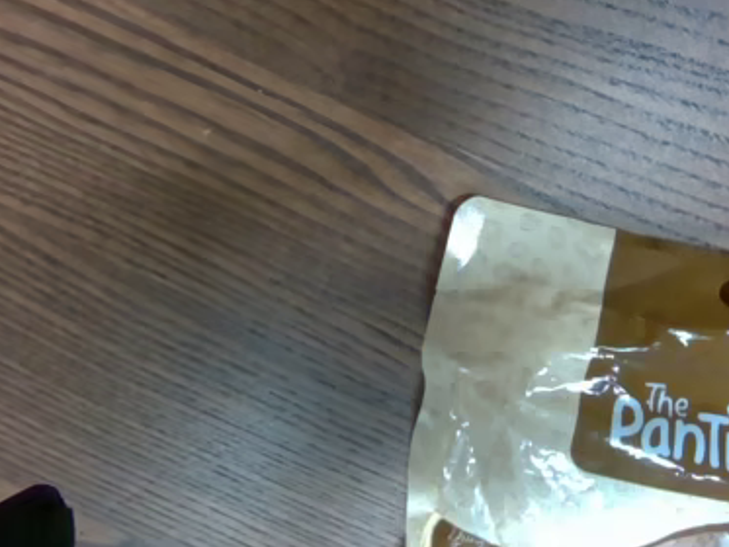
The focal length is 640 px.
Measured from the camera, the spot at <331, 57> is 7 inches away.
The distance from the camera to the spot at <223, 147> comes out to 7 inches.
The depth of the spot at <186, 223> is 8 inches.
